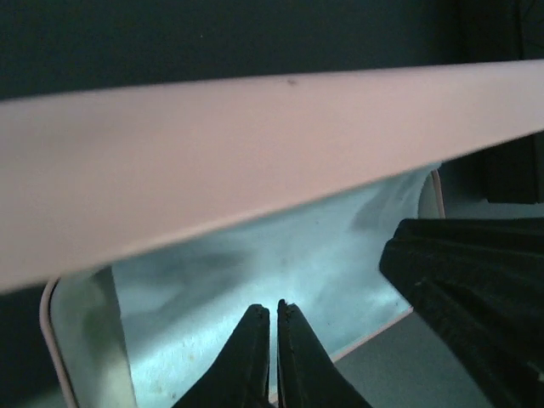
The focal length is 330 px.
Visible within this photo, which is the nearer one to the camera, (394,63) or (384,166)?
(384,166)

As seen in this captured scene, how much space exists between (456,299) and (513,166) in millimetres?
125

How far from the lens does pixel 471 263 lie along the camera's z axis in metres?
0.10

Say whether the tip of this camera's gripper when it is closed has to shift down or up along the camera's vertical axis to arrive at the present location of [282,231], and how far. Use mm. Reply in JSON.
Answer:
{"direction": "up", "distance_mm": 24}

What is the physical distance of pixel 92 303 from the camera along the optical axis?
91 mm

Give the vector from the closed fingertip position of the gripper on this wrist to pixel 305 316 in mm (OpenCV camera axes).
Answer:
(12, 10, 35)

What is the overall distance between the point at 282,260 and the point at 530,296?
0.07 metres

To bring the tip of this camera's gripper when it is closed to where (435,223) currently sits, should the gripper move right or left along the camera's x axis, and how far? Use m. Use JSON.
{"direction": "right", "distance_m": 0.056}

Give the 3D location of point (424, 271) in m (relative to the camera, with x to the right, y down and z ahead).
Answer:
(0.049, 0.021, 0.107)

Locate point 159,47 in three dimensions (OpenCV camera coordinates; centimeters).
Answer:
(-3.7, -5.2, 10.8)

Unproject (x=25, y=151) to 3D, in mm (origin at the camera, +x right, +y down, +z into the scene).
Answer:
(-20, -5, 27)

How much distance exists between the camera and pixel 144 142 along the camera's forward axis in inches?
1.21

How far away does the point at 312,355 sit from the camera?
62 millimetres

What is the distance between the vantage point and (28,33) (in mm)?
91

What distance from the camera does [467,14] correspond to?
0.620ft

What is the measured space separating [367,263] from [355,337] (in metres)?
0.03

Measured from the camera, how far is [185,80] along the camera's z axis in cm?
11.3

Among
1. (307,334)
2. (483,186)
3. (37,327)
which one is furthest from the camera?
(483,186)

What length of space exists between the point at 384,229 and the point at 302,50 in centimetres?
8.6

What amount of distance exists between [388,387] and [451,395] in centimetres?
5.8

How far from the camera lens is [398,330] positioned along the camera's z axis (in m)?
0.17

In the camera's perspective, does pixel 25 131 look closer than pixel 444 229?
Yes

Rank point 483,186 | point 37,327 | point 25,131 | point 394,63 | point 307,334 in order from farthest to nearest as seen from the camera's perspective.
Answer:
1. point 483,186
2. point 394,63
3. point 37,327
4. point 307,334
5. point 25,131

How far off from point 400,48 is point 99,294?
0.17 meters

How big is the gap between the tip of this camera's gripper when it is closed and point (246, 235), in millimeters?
33

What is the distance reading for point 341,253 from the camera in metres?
0.14

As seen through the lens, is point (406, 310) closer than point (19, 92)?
No
